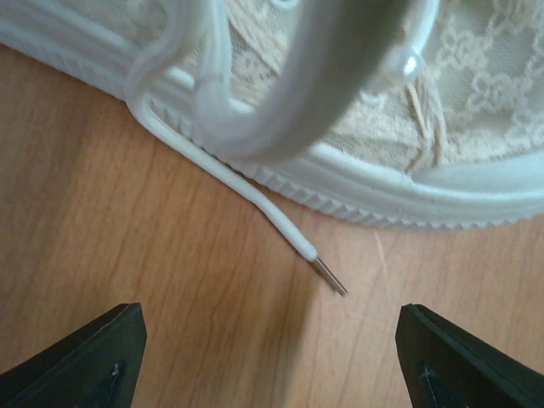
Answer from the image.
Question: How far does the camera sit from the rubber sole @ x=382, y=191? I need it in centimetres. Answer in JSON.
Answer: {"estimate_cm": 9.2}

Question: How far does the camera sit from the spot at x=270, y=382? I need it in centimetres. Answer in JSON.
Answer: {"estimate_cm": 12.6}

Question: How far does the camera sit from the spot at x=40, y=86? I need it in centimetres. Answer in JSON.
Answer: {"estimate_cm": 11.6}

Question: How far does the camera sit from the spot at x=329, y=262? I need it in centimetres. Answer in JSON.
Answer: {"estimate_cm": 13.1}

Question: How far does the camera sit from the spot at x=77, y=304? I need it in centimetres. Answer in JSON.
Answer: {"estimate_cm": 11.6}

